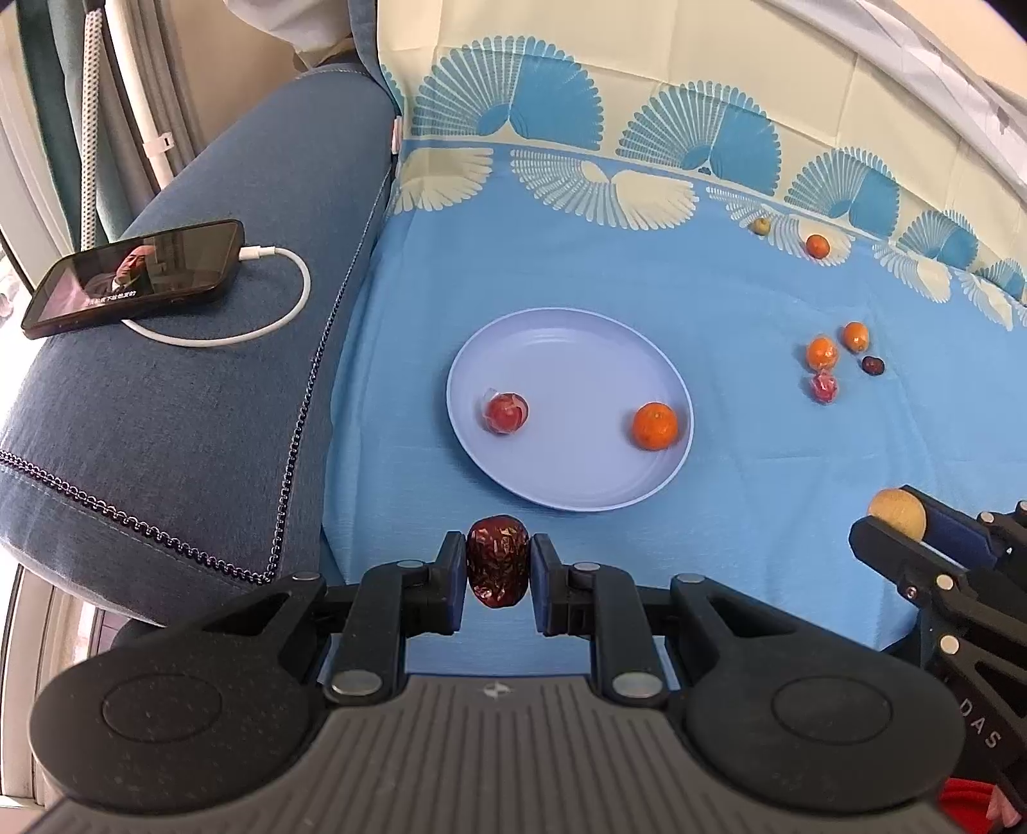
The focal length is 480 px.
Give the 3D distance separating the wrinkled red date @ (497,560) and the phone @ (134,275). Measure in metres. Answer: About 0.273 m
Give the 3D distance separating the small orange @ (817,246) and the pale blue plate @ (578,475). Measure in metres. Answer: About 0.543 m
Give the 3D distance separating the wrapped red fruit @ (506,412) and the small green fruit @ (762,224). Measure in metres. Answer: About 0.513 m
